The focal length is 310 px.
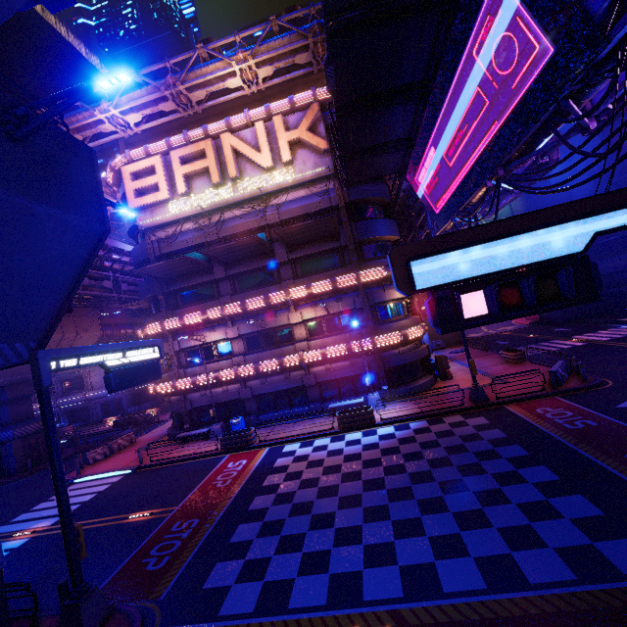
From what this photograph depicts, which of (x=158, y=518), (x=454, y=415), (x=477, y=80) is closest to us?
(x=477, y=80)

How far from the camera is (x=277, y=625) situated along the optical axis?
280 inches

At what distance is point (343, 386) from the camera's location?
23438mm

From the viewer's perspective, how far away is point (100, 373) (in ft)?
151

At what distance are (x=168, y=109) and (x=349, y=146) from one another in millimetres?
14197

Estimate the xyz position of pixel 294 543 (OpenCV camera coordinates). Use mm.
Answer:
(-596, 7168, 9781)

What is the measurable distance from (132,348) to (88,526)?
9.15 metres

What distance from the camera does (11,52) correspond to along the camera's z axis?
189ft

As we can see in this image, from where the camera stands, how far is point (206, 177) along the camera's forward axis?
76.8ft

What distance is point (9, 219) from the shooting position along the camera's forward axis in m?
7.34

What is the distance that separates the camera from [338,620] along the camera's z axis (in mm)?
6898

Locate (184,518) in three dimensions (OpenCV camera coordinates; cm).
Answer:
(-527, 839, 1282)

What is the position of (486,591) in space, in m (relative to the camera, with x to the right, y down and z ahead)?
(3.75, 6.03, 6.80)

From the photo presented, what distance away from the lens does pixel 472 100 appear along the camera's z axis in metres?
11.4

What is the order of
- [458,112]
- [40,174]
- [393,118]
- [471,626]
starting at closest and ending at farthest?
[471,626] < [40,174] < [458,112] < [393,118]

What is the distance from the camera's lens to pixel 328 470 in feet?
46.5

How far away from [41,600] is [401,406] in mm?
18119

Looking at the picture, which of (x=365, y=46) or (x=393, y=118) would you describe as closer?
(x=365, y=46)

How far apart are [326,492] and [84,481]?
59.1 ft

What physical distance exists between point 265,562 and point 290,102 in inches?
1038

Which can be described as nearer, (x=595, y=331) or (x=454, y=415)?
(x=454, y=415)

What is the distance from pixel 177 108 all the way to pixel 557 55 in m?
23.0

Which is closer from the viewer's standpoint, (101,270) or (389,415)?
(389,415)
